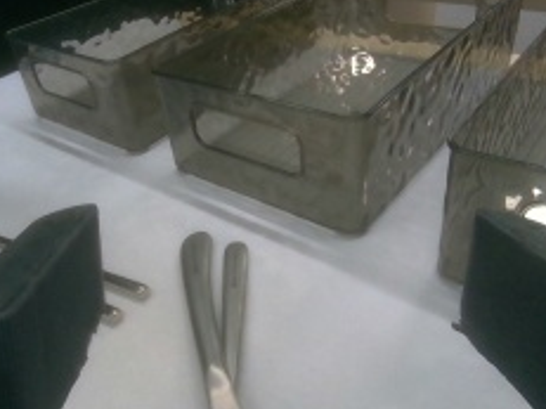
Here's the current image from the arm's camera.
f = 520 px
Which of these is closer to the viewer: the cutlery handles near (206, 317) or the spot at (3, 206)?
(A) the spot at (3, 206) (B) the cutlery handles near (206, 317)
(B) the cutlery handles near (206, 317)
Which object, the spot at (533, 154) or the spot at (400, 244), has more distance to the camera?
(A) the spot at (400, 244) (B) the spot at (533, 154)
(B) the spot at (533, 154)
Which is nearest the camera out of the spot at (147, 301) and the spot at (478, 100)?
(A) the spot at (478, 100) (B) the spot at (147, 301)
(B) the spot at (147, 301)
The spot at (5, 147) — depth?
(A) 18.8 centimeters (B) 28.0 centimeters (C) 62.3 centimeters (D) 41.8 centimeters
(D) 41.8 centimeters
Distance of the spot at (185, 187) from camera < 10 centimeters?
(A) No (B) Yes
(A) No
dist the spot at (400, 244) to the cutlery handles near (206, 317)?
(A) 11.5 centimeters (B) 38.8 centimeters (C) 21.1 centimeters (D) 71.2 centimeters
(A) 11.5 centimeters
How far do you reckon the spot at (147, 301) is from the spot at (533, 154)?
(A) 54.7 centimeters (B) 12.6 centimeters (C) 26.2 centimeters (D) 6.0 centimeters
(C) 26.2 centimeters
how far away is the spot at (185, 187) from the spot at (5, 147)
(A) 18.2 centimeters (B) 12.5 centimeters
(A) 18.2 centimeters
